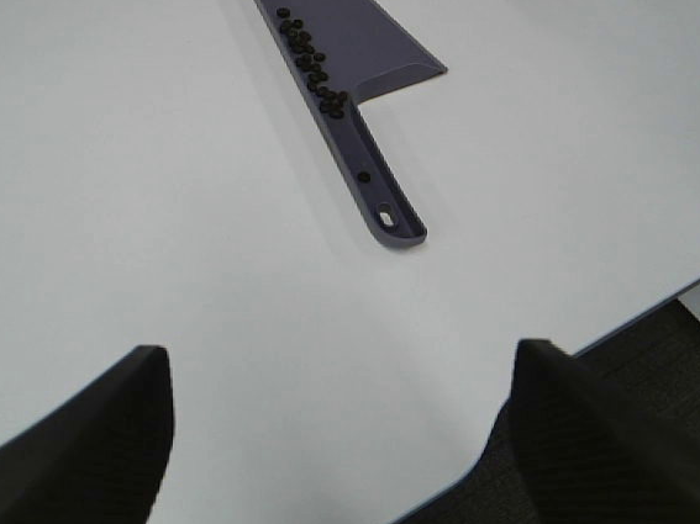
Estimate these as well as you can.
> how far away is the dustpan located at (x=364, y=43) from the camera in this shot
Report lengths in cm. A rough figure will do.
47 centimeters
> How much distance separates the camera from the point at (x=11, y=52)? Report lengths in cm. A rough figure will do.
48 centimeters
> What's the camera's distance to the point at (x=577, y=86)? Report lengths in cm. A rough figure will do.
44 centimeters
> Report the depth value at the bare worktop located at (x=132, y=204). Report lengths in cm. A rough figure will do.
41 centimeters
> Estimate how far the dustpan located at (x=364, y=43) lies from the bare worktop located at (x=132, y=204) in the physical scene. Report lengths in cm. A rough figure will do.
21 centimeters
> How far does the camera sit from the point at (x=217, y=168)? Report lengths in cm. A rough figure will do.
42 centimeters
